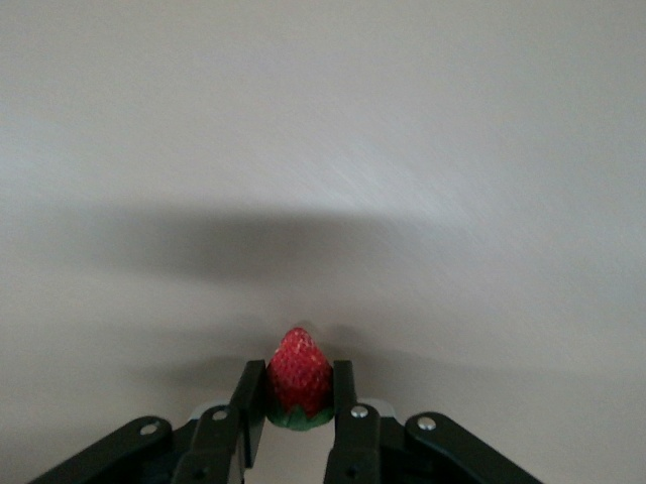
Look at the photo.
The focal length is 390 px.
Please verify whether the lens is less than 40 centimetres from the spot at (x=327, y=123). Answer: yes
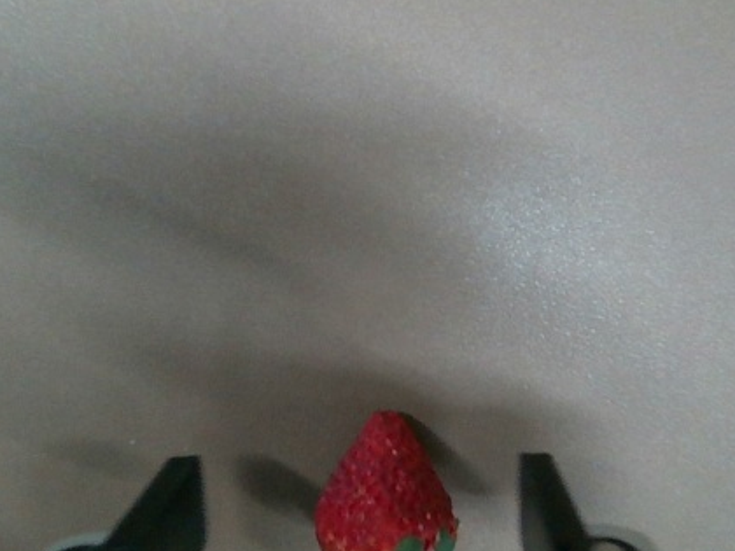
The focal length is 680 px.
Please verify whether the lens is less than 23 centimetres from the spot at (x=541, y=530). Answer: yes
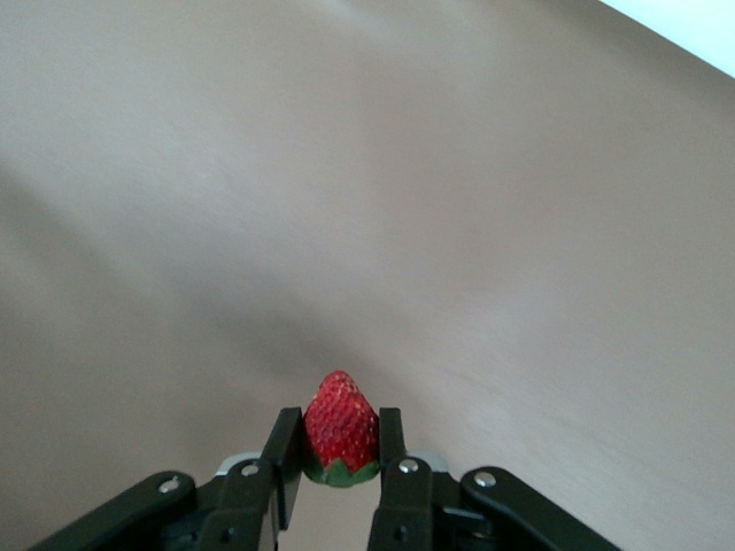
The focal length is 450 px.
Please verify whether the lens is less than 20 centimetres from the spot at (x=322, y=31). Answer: no
